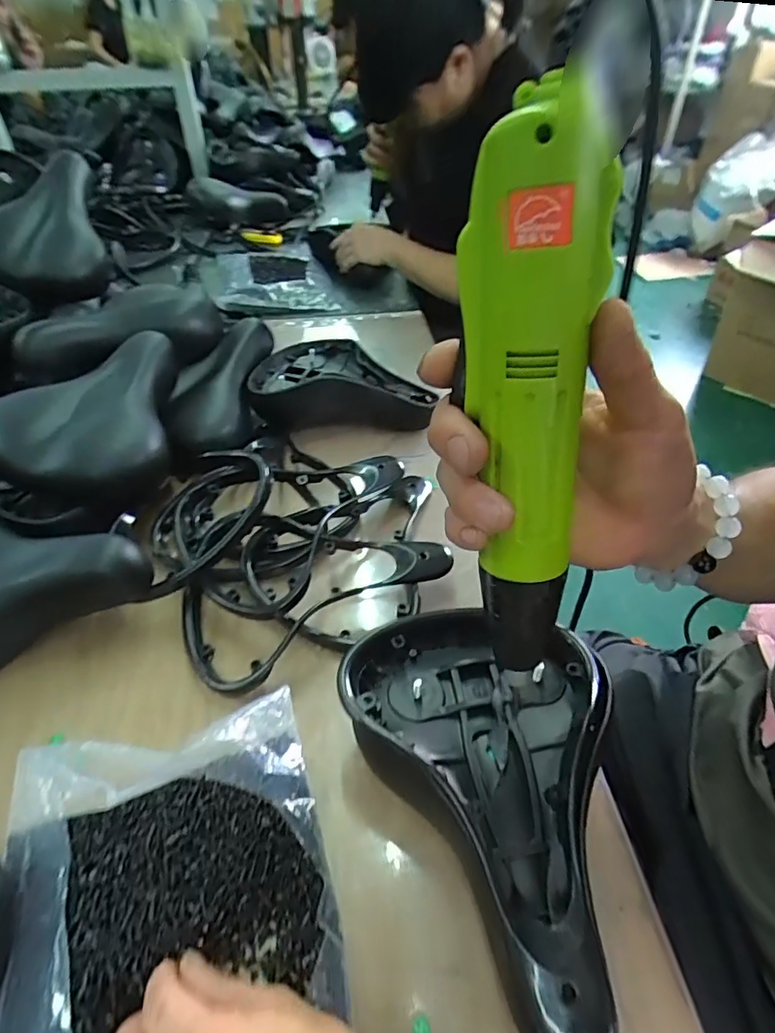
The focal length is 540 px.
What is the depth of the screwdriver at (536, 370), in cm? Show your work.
Edge pixels: (560, 70), (505, 669)
Actual size across the line of sight ≈ 23.6 cm
Apparent size = √((560 − 505)² + (669 − 70)²) = 602 px
Depth = focal length × actual size ÷ apparent size = 540 × 23.6 ÷ 602 = 21.2 cm
